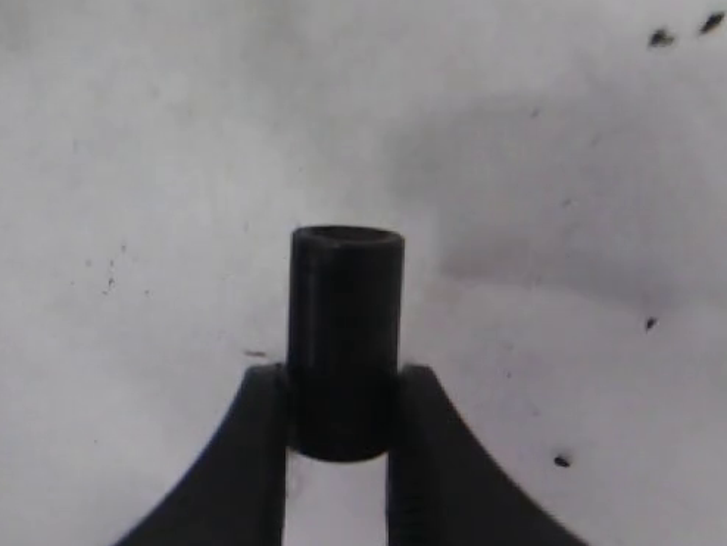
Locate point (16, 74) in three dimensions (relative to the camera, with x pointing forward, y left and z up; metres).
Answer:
(0.166, 0.082, 0.047)

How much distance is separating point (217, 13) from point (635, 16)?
87 millimetres

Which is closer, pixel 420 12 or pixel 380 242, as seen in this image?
pixel 380 242

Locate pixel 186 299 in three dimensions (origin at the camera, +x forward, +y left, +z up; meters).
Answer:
(0.196, 0.048, -0.007)

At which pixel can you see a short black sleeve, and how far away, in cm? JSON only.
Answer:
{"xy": [348, 325], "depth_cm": 10.9}

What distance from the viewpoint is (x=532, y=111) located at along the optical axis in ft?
0.520

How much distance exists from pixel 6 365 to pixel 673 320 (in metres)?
0.186

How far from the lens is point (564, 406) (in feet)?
0.658

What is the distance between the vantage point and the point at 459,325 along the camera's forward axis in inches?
7.50

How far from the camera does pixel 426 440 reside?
0.310 ft

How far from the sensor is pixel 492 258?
0.587 ft

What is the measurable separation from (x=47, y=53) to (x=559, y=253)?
0.129 meters

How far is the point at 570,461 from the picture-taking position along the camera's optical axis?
21.0cm

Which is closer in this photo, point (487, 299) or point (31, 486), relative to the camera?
point (487, 299)

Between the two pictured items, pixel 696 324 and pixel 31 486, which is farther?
pixel 31 486

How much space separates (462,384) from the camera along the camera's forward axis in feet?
0.658

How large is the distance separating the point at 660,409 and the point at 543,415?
2.9 centimetres

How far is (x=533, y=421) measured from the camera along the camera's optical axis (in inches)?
8.05
